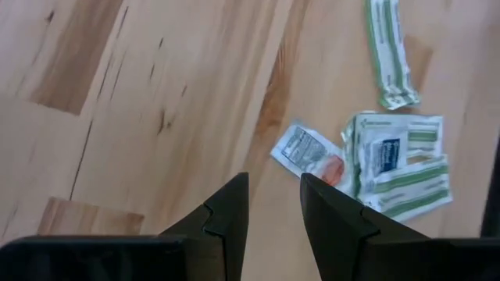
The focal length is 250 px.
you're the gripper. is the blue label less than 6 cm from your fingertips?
No.

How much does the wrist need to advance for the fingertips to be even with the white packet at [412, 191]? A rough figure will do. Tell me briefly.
8 cm forward.

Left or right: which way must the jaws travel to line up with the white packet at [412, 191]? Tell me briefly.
I'm going with right.

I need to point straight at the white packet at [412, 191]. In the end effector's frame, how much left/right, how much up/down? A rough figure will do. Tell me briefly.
Move the gripper 12 cm right and 5 cm down.

